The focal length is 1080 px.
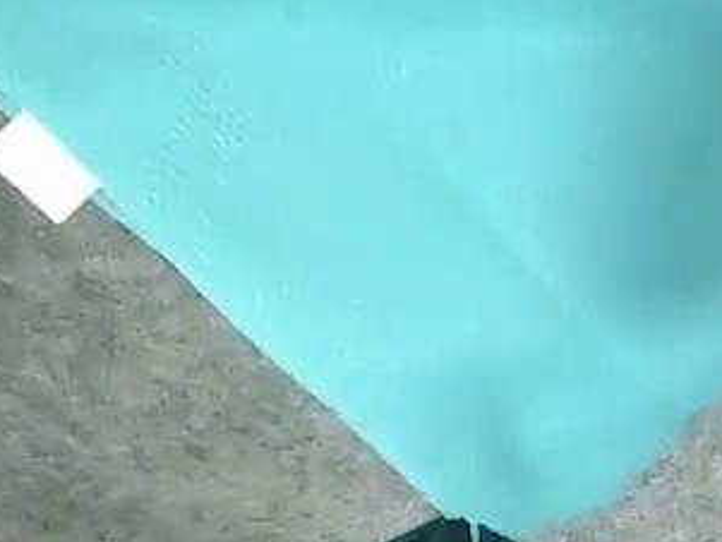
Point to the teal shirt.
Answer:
(521,111)

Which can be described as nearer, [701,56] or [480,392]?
[701,56]

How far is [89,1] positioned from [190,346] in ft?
0.19

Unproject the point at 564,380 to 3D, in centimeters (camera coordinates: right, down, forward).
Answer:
(3.6, 1.9, 19.0)

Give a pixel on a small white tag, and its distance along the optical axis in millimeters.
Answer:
(41, 169), 188 millimeters

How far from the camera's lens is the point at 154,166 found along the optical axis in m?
0.19

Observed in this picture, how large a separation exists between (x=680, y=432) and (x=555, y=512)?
2.9 centimetres

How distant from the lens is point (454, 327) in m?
0.19

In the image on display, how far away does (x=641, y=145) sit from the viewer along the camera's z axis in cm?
17.2

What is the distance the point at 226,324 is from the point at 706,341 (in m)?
0.08

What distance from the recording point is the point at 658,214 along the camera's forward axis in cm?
17.6

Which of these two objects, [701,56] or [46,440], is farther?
[46,440]

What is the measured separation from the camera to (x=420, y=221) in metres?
0.18

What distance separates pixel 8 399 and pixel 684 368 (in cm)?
12.2

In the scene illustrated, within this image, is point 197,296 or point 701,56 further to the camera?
point 197,296

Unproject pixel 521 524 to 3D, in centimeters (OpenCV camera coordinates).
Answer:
(3.0, 4.9, 20.4)

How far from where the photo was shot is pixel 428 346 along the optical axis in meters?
0.19

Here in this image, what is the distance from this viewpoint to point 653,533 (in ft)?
0.66

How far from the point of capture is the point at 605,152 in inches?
6.83
